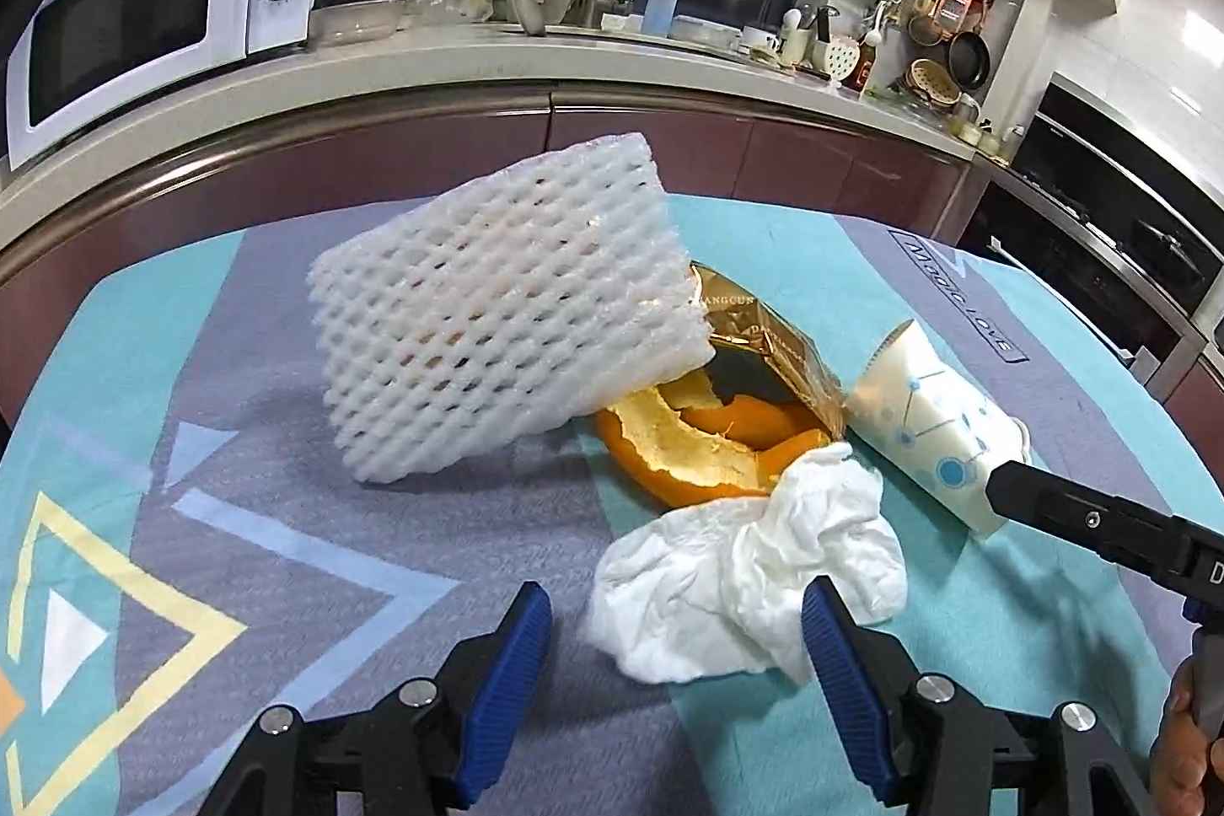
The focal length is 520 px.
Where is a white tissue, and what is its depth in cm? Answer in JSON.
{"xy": [697, 594], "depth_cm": 12.4}
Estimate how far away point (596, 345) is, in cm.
13.0
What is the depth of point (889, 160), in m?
0.988
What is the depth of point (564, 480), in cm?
16.5
